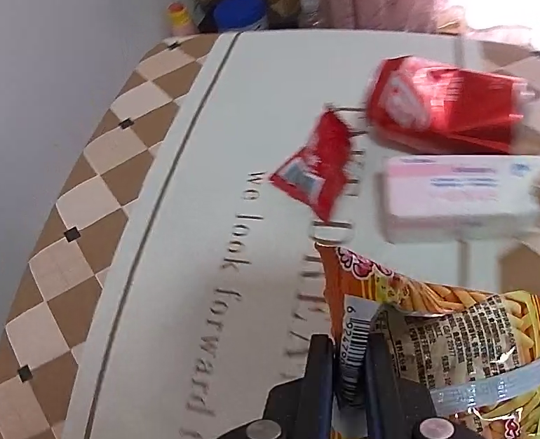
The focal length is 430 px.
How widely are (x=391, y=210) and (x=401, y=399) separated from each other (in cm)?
16.7

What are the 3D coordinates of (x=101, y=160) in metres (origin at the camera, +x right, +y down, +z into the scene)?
(-0.155, -0.053, 0.370)

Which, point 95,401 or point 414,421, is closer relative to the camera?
point 414,421

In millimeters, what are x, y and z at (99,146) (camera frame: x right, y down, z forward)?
(-162, -68, 381)

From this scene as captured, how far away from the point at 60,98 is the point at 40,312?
547 millimetres

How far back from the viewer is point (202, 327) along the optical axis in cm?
26.4

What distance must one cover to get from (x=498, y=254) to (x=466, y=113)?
93 millimetres

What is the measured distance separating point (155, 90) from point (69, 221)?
153mm

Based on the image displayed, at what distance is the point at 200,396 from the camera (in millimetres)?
241

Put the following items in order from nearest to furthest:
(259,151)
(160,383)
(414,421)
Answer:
1. (414,421)
2. (160,383)
3. (259,151)

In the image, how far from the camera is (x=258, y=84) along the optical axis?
0.373m

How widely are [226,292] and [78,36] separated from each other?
68.7 centimetres

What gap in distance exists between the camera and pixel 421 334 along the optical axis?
11.8 cm

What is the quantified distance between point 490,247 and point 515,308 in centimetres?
13.5

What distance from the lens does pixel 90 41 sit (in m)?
0.748

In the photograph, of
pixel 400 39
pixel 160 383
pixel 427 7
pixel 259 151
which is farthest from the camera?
pixel 427 7

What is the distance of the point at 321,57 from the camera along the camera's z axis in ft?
1.237

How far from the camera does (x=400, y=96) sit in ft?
0.848

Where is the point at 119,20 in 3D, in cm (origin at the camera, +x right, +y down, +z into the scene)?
(-33.4, -41.7, 81.0)

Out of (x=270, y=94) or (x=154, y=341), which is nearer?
(x=154, y=341)

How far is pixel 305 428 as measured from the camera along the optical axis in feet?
0.245

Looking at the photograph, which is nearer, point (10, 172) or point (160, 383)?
point (160, 383)

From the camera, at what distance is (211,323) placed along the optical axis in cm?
26.4
